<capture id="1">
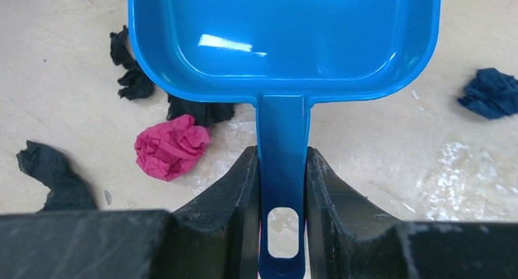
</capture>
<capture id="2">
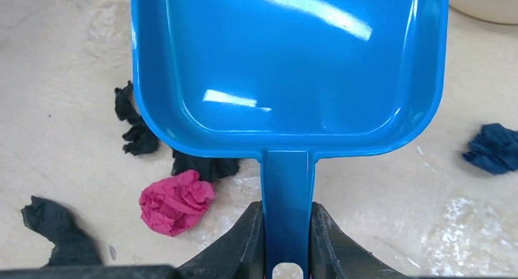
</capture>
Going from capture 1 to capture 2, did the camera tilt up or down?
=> up
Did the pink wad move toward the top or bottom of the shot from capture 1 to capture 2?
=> bottom
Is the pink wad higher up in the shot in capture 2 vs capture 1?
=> no
